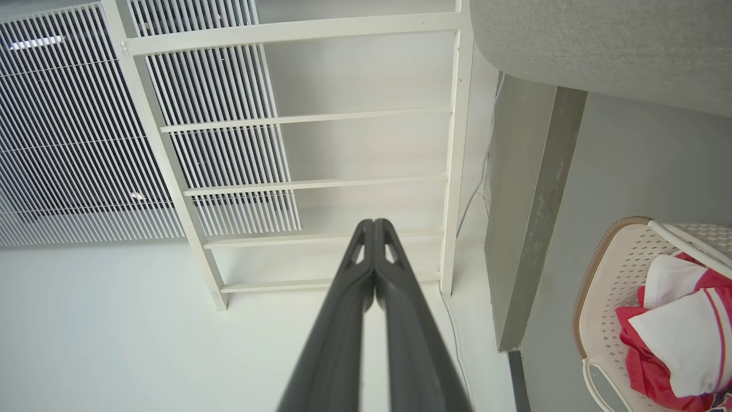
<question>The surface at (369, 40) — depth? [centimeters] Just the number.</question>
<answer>91.3</answer>
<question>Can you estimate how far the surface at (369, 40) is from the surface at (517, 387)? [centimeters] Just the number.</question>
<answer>127.0</answer>
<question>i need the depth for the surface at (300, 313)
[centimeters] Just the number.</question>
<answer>105.0</answer>
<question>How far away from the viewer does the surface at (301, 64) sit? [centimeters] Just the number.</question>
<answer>94.2</answer>
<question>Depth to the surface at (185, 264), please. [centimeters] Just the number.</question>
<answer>114.6</answer>
